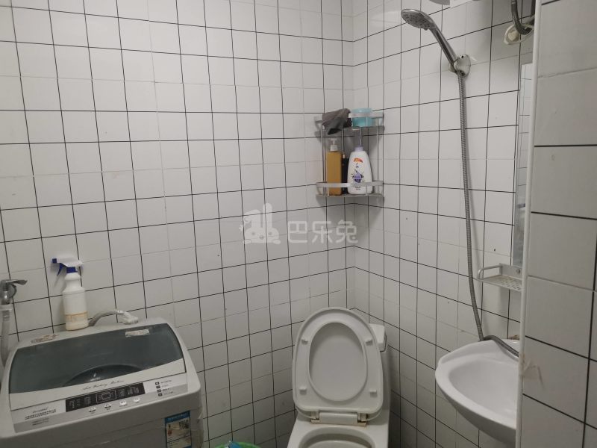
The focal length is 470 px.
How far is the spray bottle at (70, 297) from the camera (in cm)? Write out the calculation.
Edges: (65, 255), (80, 329)
Real size ≈ 24.5 cm
Size in the image = sqrt((80 - 65)^2 + (329 - 255)^2) = 76 px
Depth = focal length * real size / size in the image = 470 * 24.5 / 76 = 151.5 cm
